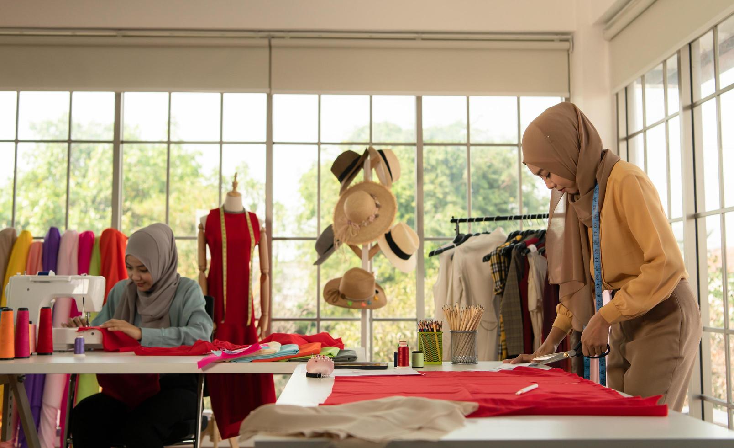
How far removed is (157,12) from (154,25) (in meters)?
0.10

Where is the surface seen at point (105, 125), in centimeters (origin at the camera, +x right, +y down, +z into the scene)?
(-208, -78, 513)

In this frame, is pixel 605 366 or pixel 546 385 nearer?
pixel 546 385

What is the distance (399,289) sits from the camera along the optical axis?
16.8ft

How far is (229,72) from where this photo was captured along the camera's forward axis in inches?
196

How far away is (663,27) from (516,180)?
1610 millimetres

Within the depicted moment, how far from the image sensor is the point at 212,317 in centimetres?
341

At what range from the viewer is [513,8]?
4.93 metres

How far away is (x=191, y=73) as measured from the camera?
498 cm

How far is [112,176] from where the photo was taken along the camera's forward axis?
504cm

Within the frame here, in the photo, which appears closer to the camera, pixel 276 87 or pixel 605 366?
pixel 605 366

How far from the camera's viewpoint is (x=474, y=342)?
2.33m

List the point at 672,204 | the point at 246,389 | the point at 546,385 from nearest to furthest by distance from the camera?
the point at 546,385 < the point at 246,389 < the point at 672,204

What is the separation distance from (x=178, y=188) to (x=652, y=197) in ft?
13.0

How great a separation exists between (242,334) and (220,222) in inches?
31.1

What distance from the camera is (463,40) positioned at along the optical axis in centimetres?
502

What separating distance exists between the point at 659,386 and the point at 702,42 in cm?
264

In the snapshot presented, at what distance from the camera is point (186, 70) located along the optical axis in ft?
16.3

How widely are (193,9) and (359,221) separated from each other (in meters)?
2.09

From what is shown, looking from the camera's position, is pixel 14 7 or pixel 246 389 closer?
pixel 246 389

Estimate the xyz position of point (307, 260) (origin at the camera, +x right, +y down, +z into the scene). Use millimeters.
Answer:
(-468, 285, 5078)

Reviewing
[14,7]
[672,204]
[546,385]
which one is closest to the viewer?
[546,385]

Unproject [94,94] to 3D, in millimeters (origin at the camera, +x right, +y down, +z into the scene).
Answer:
(-2158, -1022, 5125)
